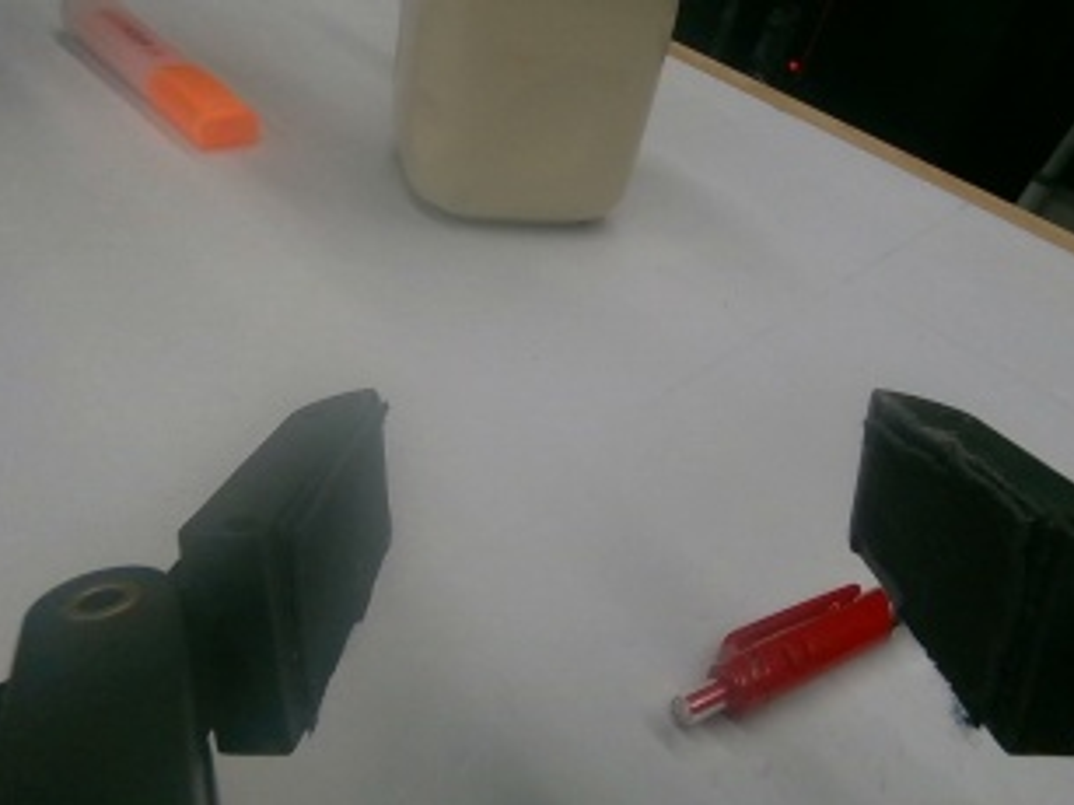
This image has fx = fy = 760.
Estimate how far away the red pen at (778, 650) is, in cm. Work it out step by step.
Physical size ≈ 1.4 cm
Endpoints: (763, 620), (794, 683)
Apparent size = sqrt((794 - 763)^2 + (683 - 620)^2) = 70 px
Depth = focal length * physical size / apparent size = 760 * 1.4 / 70 = 15.2 cm
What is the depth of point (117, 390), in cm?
17.9
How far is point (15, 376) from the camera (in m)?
0.176
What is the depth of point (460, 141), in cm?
24.6
